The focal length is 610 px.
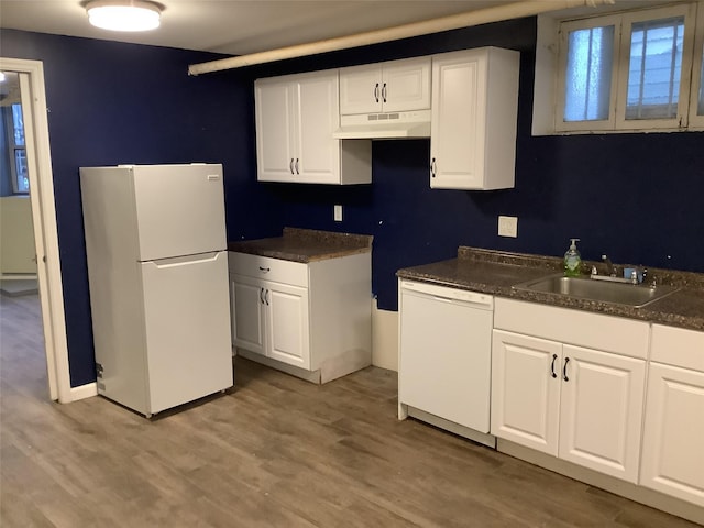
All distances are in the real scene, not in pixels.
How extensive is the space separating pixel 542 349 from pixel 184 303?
207 cm

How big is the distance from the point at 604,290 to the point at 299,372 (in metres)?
2.11

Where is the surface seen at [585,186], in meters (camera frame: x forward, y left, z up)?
(3.21, -1.23, 0.41)

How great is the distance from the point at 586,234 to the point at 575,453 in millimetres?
1142

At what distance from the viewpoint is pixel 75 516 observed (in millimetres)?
2660

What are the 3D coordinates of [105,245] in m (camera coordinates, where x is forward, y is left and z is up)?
(3.66, 1.49, 0.11)

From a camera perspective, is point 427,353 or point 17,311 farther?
point 17,311

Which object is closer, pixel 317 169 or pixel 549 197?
pixel 549 197

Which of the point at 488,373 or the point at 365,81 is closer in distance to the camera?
the point at 488,373

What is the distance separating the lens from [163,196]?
11.3 feet

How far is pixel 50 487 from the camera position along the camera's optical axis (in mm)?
2891

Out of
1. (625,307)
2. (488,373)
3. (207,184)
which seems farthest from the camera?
(207,184)

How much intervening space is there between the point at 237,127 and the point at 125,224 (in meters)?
1.48

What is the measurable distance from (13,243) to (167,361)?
183 inches

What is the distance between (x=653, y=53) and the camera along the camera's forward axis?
3.01 metres

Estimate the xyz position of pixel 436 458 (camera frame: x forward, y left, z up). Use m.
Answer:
(3.12, -0.43, -1.00)

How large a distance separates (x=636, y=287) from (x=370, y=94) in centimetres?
190

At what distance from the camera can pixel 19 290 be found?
680cm

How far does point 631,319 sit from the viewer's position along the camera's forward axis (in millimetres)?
2520

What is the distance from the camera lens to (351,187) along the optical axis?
4.40 meters

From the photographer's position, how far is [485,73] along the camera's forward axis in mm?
3176

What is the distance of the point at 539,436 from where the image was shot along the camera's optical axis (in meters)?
2.92

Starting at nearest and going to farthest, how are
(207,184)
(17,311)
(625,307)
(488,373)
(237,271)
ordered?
(625,307), (488,373), (207,184), (237,271), (17,311)
